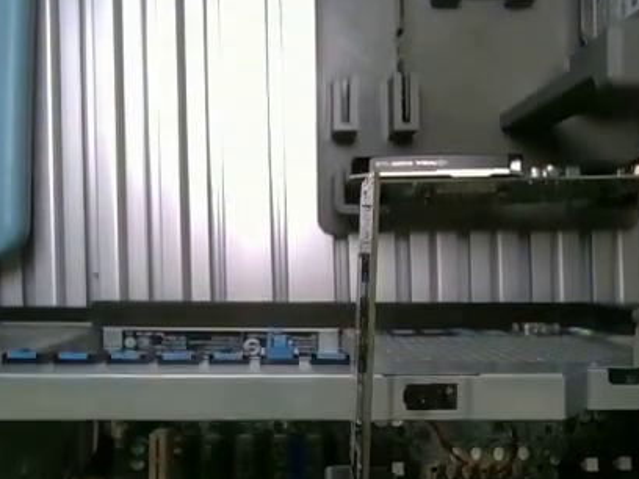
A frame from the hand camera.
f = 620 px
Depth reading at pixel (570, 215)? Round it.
0.40 m
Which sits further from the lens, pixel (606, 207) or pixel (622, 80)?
Pixel (606, 207)
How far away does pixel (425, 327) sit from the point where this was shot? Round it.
0.38 m
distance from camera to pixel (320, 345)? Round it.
0.37 m
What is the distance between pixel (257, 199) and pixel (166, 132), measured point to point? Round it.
0.07 m
